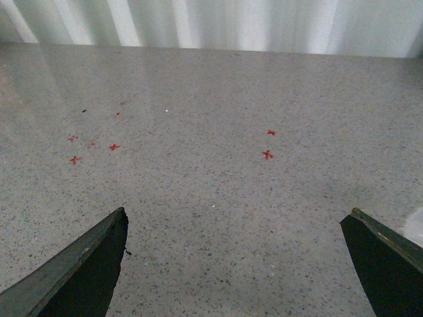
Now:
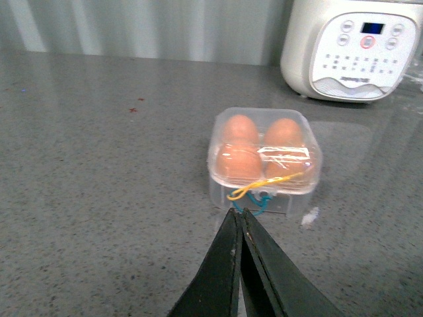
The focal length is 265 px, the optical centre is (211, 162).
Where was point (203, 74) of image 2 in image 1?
[332, 79]
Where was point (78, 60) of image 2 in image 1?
[178, 59]
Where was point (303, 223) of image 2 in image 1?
out of view
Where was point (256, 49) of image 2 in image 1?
[403, 36]
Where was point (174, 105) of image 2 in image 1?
[317, 145]
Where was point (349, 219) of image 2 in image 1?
out of view
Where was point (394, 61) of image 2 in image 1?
out of view
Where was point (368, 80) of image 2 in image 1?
out of view
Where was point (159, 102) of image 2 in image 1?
[295, 137]
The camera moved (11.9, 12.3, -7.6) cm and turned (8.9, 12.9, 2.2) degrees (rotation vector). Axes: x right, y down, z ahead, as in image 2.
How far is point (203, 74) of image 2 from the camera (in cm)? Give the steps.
Same point in image 1: (332, 79)
Lens distortion: small
With the camera's turn undone = (332, 79) rotated by (-8.9, -12.9, -2.2) degrees = (261, 124)
Parallax in x = 261 - 203 = 58 px
Pixels from centre = 261 - 211 = 50 px
Depth = (focal length × move right - pixels from centre × move ahead) / parallax = (265 × 11.9 - 50 × (-7.6)) / 58 = (3153.5 - (-380)) / 58 = 3533.5 / 58 = 60.9 cm
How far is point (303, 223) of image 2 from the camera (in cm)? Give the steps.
Same point in image 1: out of view, so can't triangulate
Estimated depth ≈ 23.6 cm
